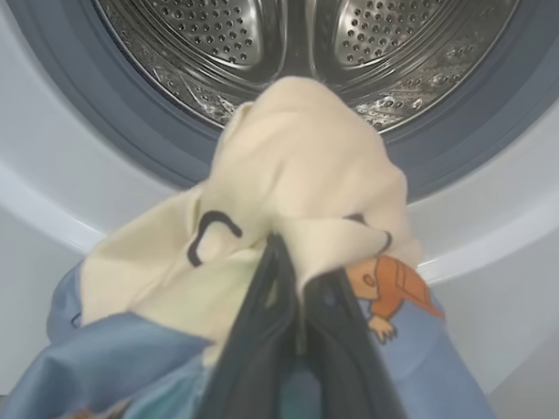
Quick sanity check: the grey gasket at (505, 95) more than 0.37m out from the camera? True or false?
False.
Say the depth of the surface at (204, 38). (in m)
0.511m.
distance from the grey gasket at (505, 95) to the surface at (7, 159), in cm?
29.8cm.
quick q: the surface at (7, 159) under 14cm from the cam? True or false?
False.
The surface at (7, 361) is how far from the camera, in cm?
40.0cm.
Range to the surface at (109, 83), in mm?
241mm.
